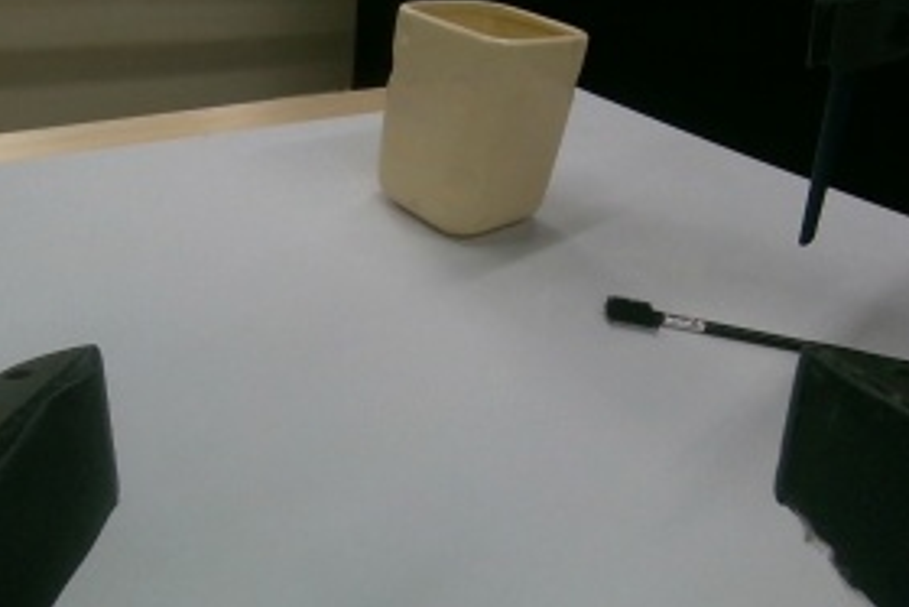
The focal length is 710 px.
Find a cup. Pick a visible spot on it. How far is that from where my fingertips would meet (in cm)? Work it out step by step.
Where the fingertips would meet: at (434, 371), depth ≈ 11.4 cm
Cup: at (485, 56), depth ≈ 33.8 cm
Ahead = object depth - fingertip depth = 33.8 - 11.4 = 22.4 cm
Right of the fingertips ≈ 4.4 cm
Down from the fingertips ≈ -13.7 cm
Total distance = sqrt(ahead^2 + right^2 + down^2) = sqrt(22.4^2 + 4.4^2 + (-13.7)^2) = 26.6 cm
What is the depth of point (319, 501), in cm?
23.2
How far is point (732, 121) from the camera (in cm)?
106.5
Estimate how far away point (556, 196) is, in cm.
47.0
